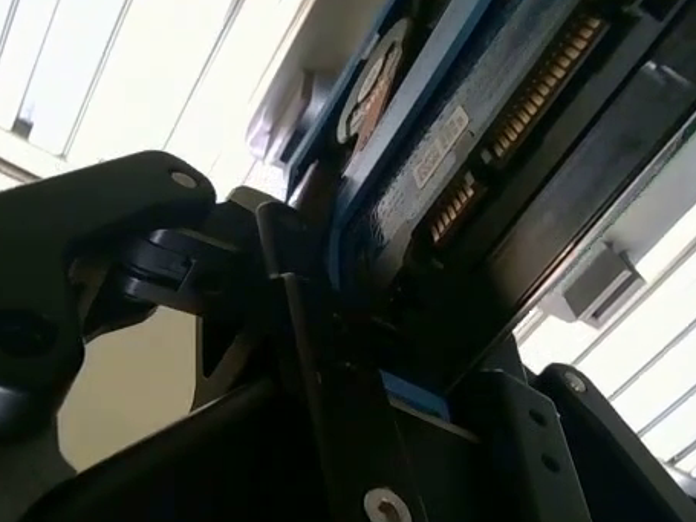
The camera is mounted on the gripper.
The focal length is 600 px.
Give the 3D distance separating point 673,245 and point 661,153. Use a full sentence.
A string stretched from point 673,245 to point 661,153 would measure 10.5 in.
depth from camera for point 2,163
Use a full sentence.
Along the camera's viewing axis, point 2,163 is 11.4 in out.
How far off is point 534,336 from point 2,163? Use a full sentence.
A straight line from point 2,163 to point 534,336 would be 11.6 in long.
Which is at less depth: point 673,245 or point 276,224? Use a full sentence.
Of point 673,245 and point 276,224, the camera is closer to point 276,224.
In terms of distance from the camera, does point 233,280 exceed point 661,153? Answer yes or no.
yes
